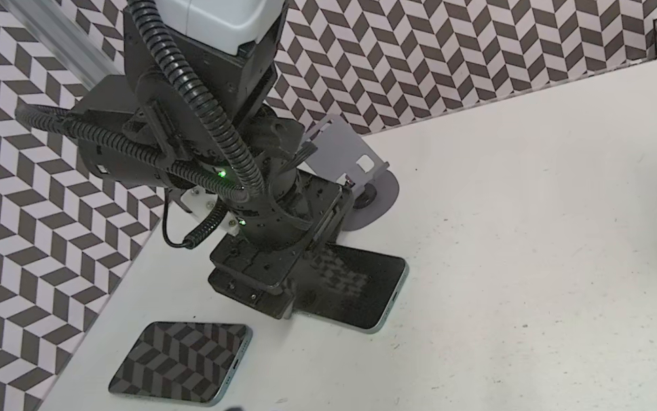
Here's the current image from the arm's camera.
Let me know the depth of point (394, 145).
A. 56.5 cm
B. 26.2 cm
A. 56.5 cm
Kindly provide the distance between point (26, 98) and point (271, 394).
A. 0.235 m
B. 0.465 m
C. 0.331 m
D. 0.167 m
B. 0.465 m
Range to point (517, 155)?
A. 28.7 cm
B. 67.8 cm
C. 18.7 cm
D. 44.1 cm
D. 44.1 cm
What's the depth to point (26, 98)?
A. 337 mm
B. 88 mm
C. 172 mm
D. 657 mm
D. 657 mm
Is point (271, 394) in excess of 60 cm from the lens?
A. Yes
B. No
B. No
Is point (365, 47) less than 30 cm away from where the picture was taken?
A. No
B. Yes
A. No
